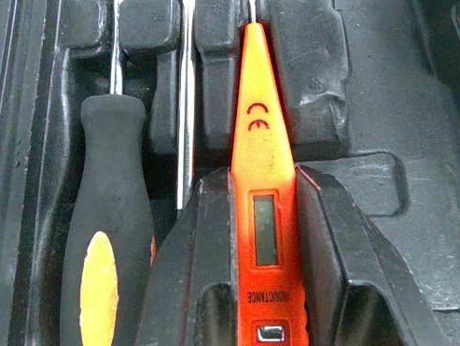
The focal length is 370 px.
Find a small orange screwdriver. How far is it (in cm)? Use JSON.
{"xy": [271, 312], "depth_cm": 8.3}
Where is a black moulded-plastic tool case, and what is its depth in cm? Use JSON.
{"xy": [399, 41], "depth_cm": 11.6}
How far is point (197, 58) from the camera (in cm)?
10.6
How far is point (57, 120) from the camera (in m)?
0.102
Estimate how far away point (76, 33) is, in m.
0.107
